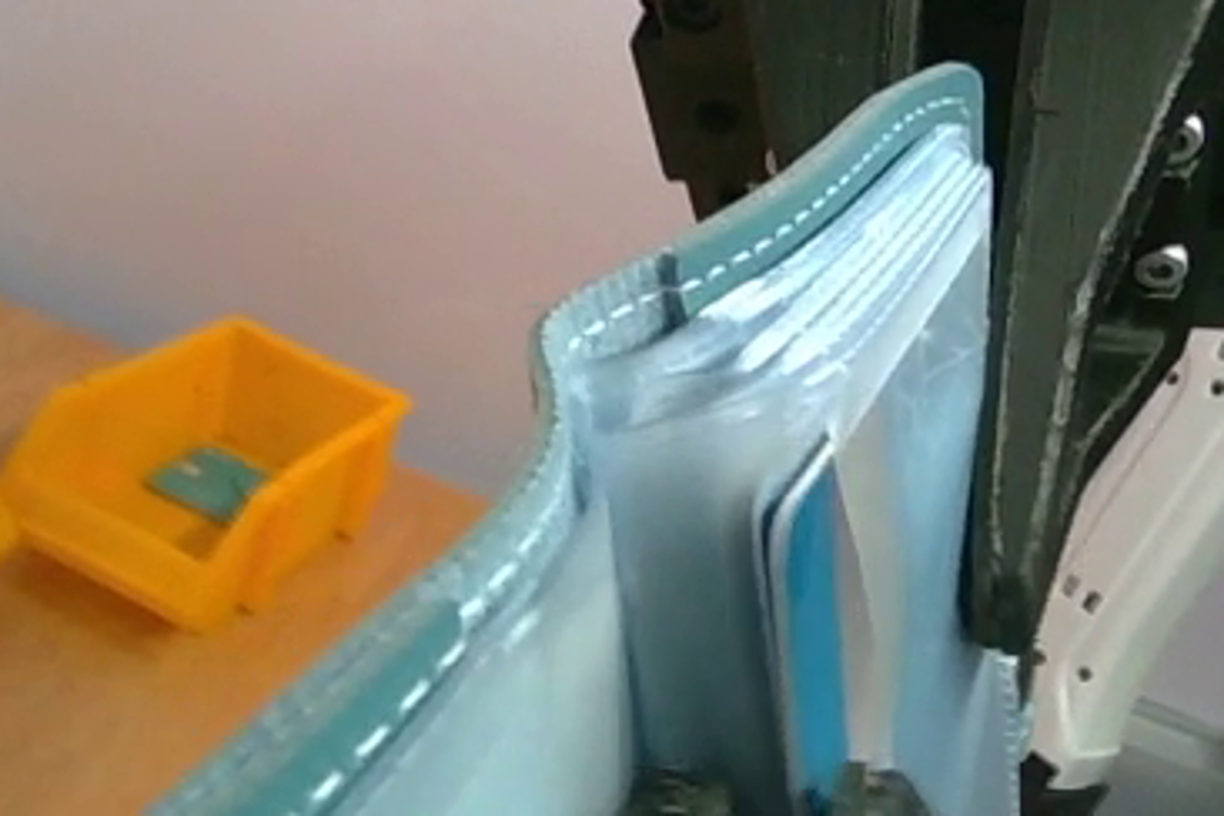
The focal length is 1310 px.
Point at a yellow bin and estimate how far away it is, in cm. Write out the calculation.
Pixel: (182, 473)
Edge pixels: (57, 394), (341, 536)
Span in pixels = √((341 − 57)² + (536 − 394)²) = 318 px
Real span ≈ 15.8 cm
Distance from the camera = focal length × real span ÷ span in pixels = 1310 × 15.8 ÷ 318 = 65.1 cm
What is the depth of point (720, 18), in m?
0.17
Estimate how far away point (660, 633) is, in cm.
8.1
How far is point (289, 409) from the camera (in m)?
0.73
